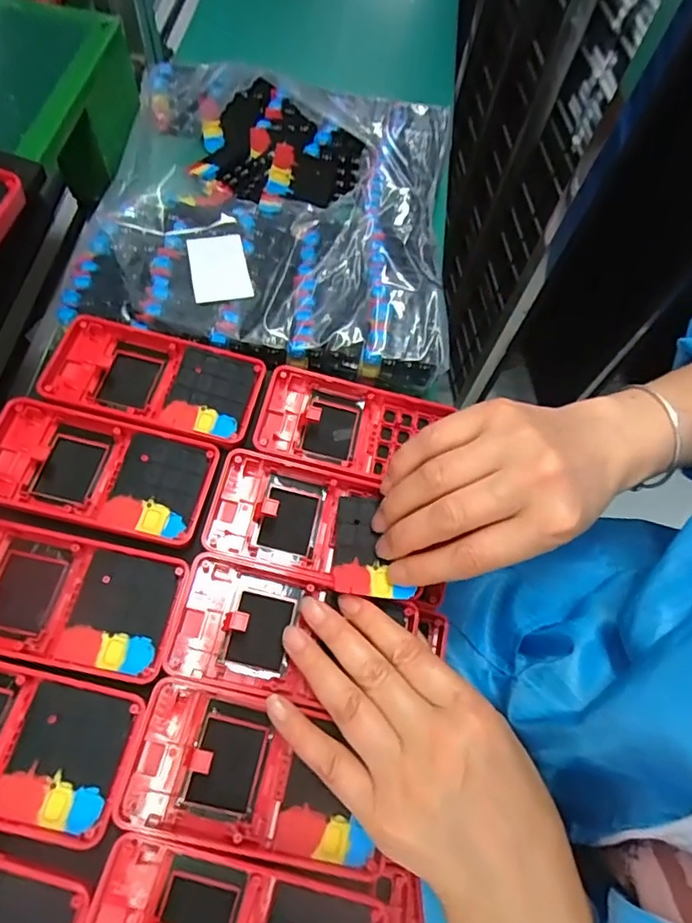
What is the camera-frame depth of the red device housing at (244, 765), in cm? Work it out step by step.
Edge pixels: (123, 794), (375, 851)
Actual size across the line of sight ≈ 12.0 cm
Size in pixels = sqrt((375 - 123)^2 + (851 - 794)^2) = 258 px
Focal length ≈ 550 px
Distance = focal length * actual size / size in pixels = 550 * 12.0 / 258 = 25.6 cm
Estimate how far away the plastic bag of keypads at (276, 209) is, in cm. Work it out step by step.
Edge pixels: (70, 268), (447, 348)
Actual size across the line of sight ≈ 32.3 cm
Size in pixels = sqrt((447 - 70)^2 + (348 - 268)^2) = 385 px
Distance = focal length * actual size / size in pixels = 550 * 32.3 / 385 = 46.1 cm
